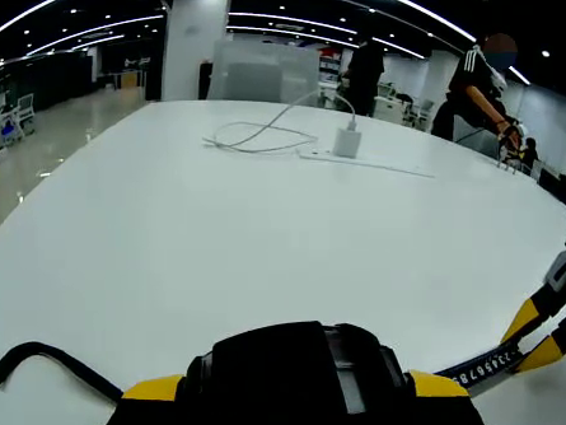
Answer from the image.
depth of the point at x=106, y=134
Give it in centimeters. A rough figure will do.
approx. 53cm

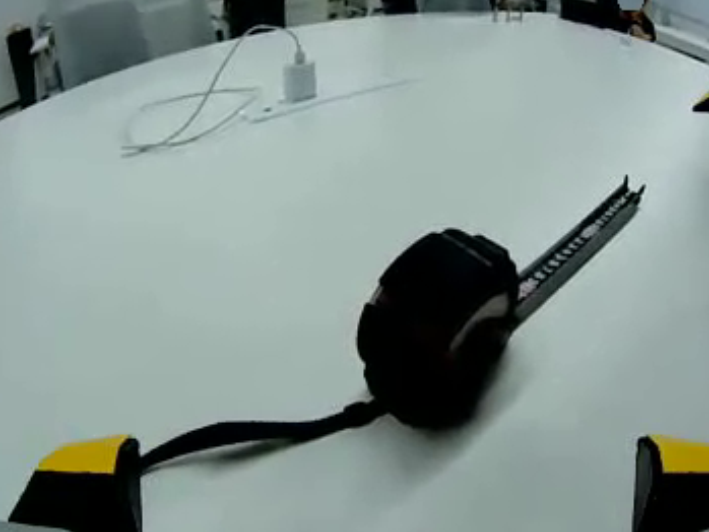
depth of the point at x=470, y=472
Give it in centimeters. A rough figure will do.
approx. 19cm

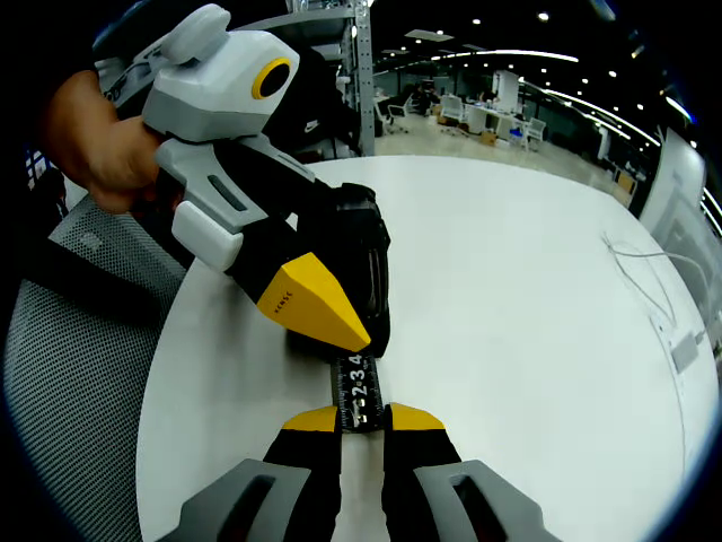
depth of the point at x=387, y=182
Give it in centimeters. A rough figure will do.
approx. 31cm

